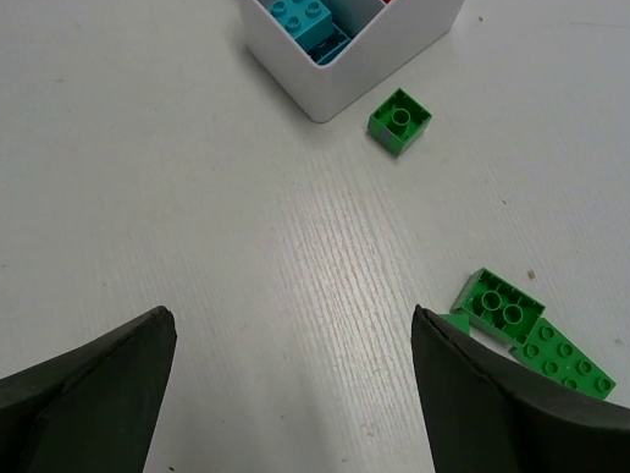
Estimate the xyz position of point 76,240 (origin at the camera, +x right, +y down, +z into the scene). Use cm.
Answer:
(-16.8, 0.3, 33.5)

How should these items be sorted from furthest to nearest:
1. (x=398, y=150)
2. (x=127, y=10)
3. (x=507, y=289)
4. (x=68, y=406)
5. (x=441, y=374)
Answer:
(x=127, y=10) → (x=398, y=150) → (x=507, y=289) → (x=441, y=374) → (x=68, y=406)

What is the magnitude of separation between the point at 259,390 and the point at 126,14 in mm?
307

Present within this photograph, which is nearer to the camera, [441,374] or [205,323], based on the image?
[441,374]

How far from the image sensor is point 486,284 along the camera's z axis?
0.321 m

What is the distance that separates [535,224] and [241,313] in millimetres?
220

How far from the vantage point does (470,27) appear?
389 millimetres

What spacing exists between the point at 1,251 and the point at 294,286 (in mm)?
207

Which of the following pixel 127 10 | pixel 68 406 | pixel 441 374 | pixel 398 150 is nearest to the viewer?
pixel 68 406

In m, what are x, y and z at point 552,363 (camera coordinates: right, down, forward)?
(0.157, 0.084, 0.310)

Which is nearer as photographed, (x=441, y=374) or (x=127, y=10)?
(x=441, y=374)

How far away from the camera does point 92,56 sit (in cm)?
37.3

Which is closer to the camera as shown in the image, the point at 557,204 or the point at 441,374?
the point at 441,374

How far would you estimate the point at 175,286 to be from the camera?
328mm

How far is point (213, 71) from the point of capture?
1.222 ft

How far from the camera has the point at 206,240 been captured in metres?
0.337

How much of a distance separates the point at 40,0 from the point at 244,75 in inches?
6.92

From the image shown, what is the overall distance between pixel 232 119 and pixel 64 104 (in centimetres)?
12.8

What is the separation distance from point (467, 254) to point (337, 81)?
14.8 cm

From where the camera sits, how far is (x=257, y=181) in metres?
0.350

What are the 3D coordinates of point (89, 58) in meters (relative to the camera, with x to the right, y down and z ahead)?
(-0.173, -0.137, 0.373)

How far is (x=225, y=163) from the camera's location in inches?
13.89

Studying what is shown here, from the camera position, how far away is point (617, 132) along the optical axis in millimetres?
367
